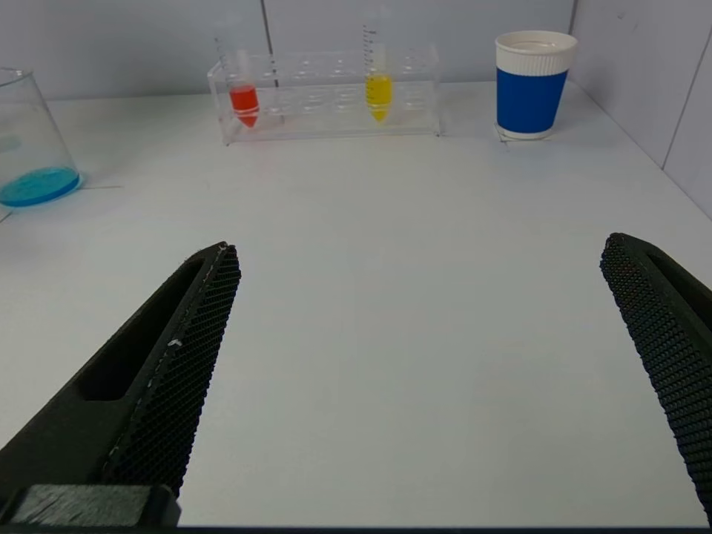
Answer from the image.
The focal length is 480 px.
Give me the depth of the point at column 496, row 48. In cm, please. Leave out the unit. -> 46.1
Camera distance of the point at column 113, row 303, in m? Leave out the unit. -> 0.338
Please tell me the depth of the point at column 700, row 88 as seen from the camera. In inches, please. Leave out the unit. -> 14.5
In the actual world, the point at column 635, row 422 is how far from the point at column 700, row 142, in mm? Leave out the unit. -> 265
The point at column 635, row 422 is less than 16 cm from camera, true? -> no
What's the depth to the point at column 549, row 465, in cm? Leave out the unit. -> 21.7
